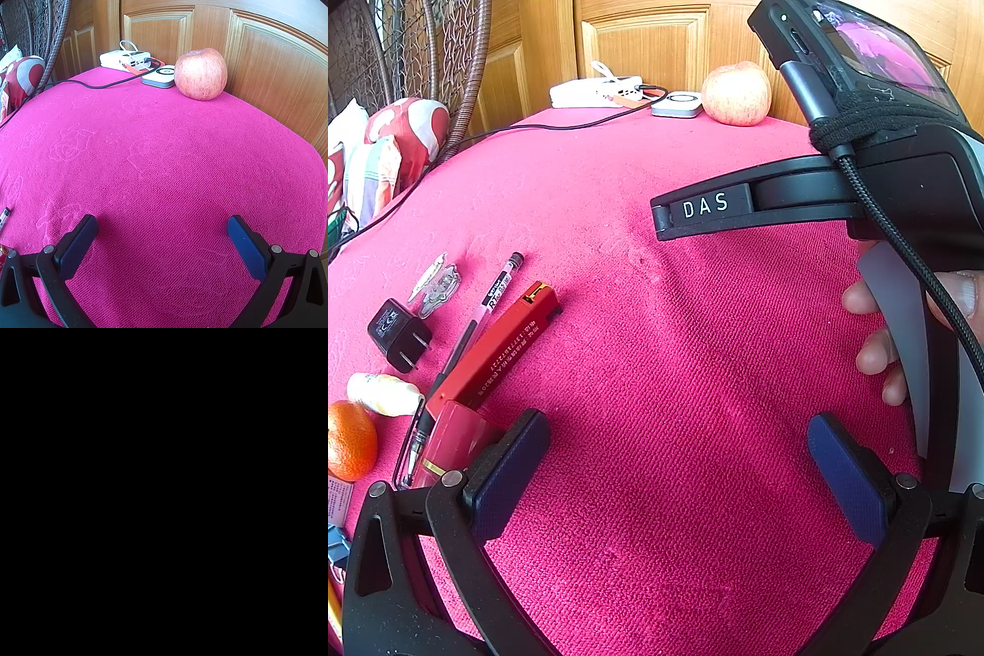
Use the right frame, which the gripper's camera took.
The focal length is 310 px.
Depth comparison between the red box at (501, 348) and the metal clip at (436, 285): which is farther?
Of the red box at (501, 348) and the metal clip at (436, 285), the one sitting further away is the metal clip.
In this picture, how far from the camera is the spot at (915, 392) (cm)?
The range from the camera to the spot at (915, 392) is 8 centimeters.
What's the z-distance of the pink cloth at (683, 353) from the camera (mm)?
Measured from the camera, the pink cloth at (683, 353) is 130 millimeters away.
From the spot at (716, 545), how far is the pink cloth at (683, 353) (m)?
Measured in 3D, the distance from the spot at (716, 545) to the pink cloth at (683, 353) is 0.08 meters.
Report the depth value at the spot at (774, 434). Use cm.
From where the picture was taken, the spot at (774, 434) is about 11 centimeters away.
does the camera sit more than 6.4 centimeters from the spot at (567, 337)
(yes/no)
Yes.
